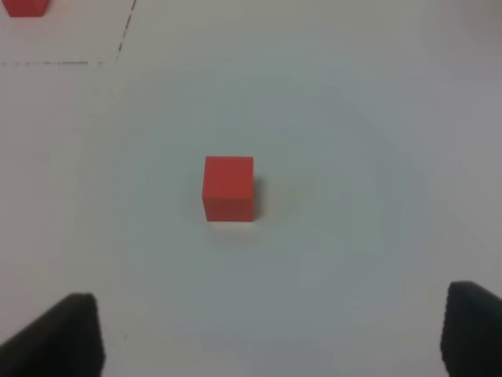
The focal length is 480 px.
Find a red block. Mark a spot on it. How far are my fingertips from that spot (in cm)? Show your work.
Where the fingertips would meet: pixel (262, 308), depth ≈ 12.0 cm
Red block: pixel (228, 189), depth ≈ 33.7 cm
Forward = object depth − fingertip depth = 33.7 − 12.0 = 21.7 cm
Right of the fingertips ≈ -1.9 cm
Down from the fingertips ≈ -2.9 cm
Total distance = √(forward² + right² + down²) = √(21.7² + (-1.9)² + (-2.9)²) = 22.0 cm
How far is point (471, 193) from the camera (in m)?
0.380
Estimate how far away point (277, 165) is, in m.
0.398
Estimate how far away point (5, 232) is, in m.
0.362
